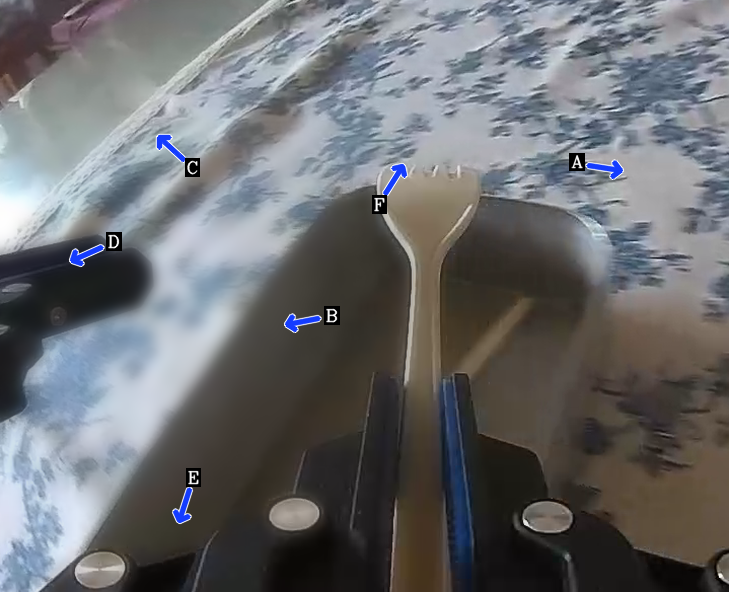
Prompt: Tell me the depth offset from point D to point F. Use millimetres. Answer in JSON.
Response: {"answer_mm": 179}

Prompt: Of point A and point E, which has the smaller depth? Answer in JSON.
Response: {"answer": "point E"}

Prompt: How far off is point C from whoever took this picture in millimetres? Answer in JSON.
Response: {"answer_mm": 487}

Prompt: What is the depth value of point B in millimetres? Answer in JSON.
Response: {"answer_mm": 253}

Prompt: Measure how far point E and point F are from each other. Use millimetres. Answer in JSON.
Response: {"answer_mm": 232}

